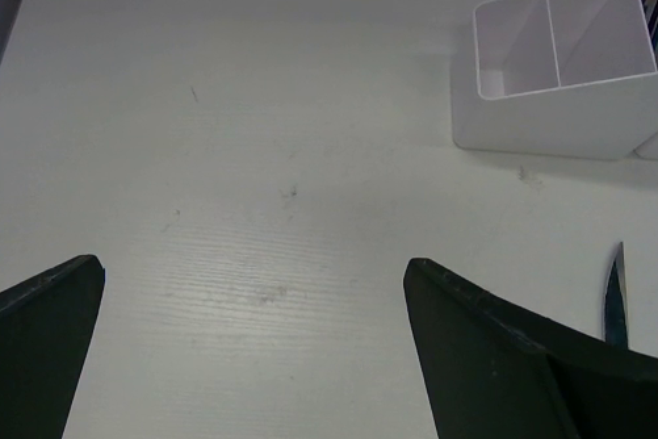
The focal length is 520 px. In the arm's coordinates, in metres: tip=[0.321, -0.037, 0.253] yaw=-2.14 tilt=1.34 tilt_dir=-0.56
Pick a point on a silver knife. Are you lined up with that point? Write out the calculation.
Silver knife: at (616, 289)
Going straight down, the gripper lands at: (270, 382)
Gap right in the picture ≈ 0.257 m
Gap up in the picture ≈ 0.065 m
Picture right, in the arm's axes = (cos(yaw), sin(yaw)) = (cos(-2.14), sin(-2.14)) = (-0.539, -0.842)
Picture up, in the arm's axes = (-sin(yaw), cos(yaw)) = (0.842, -0.539)
Move = gap right × picture right + gap up × picture up = 0.257 × (-0.539, -0.842) + 0.065 × (0.842, -0.539) = (-0.084, -0.251) m
Target = tip + move = (0.321, -0.037) + (-0.084, -0.251) = (0.237, -0.288) m
Distance to move = √((-0.084)² + (-0.251)²) = 0.265 m
Lined up (within 0.02 m)? 0.265 ≥ 0.02, so no
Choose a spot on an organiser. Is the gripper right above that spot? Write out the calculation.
Organiser: at (556, 76)
Going straight down, the gripper lands at: (270, 382)
Gap right in the picture ≈ 0.203 m
Gap up in the picture ≈ 0.194 m
Picture right, in the arm's axes = (cos(yaw), sin(yaw)) = (cos(-2.14), sin(-2.14)) = (-0.539, -0.842)
Picture up, in the arm's axes = (-sin(yaw), cos(yaw)) = (0.842, -0.539)
Move = gap right × picture right + gap up × picture up = 0.203 × (-0.539, -0.842) + 0.194 × (0.842, -0.539) = (0.054, -0.275) m
Target = tip + move = (0.321, -0.037) + (0.054, -0.275) = (0.375, -0.312) m
Distance to move = √(0.054² + (-0.275)²) = 0.280 m
Lined up (within 0.02 m)? 0.280 ≥ 0.02, so no
